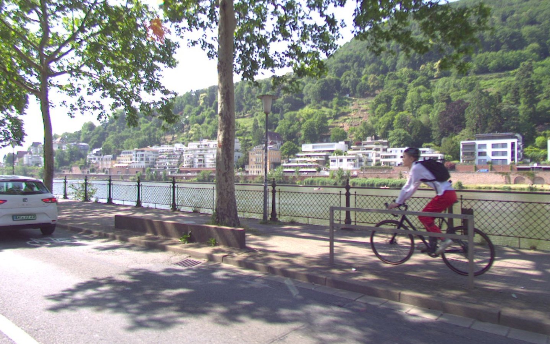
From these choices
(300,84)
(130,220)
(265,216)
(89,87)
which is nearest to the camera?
(130,220)

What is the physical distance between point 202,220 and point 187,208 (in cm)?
420

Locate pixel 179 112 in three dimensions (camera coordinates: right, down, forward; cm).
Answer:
(-539, -323, 2120)

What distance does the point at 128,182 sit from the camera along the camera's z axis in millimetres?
16770

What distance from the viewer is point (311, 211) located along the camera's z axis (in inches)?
427

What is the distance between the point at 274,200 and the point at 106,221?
15.7 ft

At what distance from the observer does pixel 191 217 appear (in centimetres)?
1111

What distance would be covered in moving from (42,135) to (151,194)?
6.65m

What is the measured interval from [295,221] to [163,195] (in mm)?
6998

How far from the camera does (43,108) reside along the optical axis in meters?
17.2

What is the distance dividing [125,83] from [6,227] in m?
15.3

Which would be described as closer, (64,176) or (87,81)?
(87,81)

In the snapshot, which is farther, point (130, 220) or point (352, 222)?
point (352, 222)

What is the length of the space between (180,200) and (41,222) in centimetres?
673

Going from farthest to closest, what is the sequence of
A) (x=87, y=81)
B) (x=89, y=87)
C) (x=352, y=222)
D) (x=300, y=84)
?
(x=89, y=87) → (x=87, y=81) → (x=300, y=84) → (x=352, y=222)

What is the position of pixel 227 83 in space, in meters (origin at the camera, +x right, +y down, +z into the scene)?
(-1.19, -2.17, 9.53)

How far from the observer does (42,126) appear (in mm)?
17366

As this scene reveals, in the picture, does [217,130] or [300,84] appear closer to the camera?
[217,130]

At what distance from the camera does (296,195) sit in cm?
1112

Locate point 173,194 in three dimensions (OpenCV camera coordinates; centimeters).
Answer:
(-396, 87, 1465)

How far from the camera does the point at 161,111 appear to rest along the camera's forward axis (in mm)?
21230

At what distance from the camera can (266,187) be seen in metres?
11.2

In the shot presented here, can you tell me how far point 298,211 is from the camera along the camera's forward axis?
11.1m
